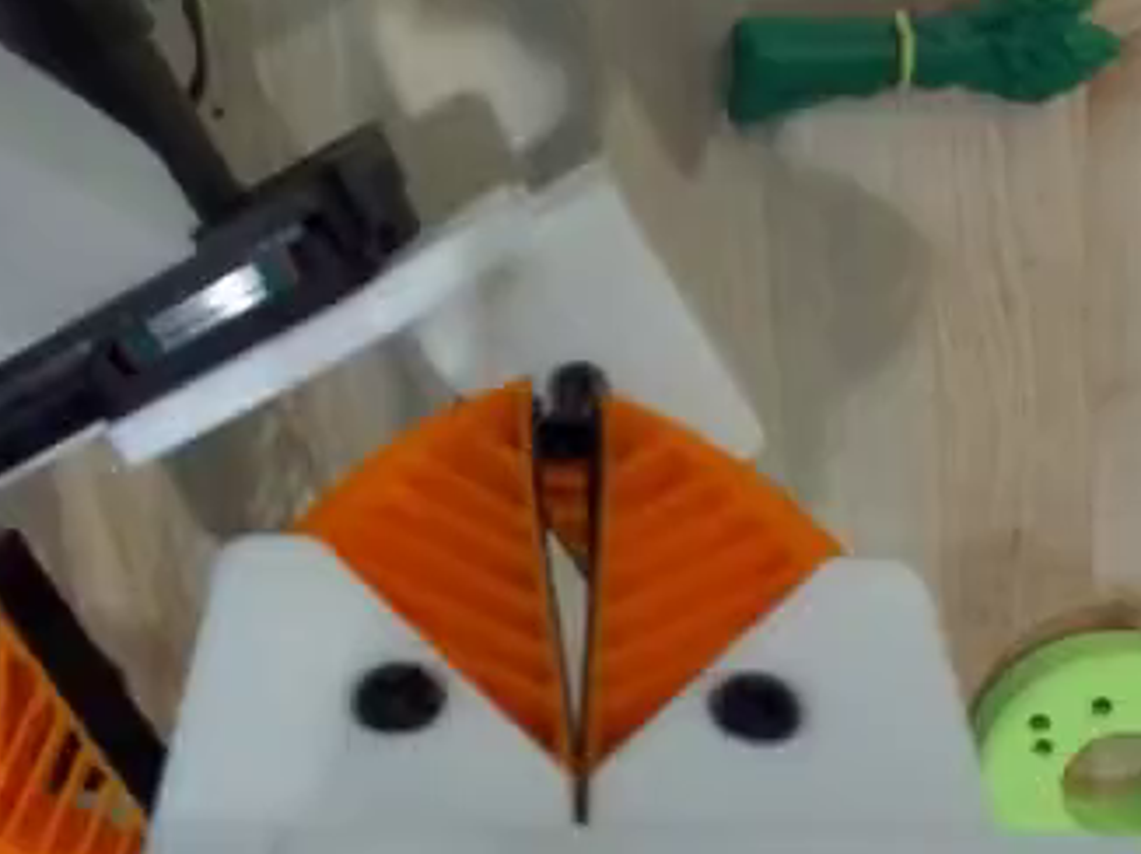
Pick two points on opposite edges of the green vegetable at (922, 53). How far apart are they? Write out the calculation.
Real size ≈ 10.1 cm
Edges: (721, 79), (1113, 30)
Apparent size = √((1113 − 721)² + (79 − 30)²) = 395 px
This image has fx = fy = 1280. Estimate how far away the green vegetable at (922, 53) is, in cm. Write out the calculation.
Distance = focal length × real size ÷ apparent size = 1280 × 10.1 ÷ 395 = 32.7 cm
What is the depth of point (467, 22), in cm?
36.6
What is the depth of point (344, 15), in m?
0.367
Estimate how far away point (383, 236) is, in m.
0.202
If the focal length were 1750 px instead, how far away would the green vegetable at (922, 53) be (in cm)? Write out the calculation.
Distance = focal length × real size ÷ apparent size = 1750 × 10.1 ÷ 395 = 44.7 cm
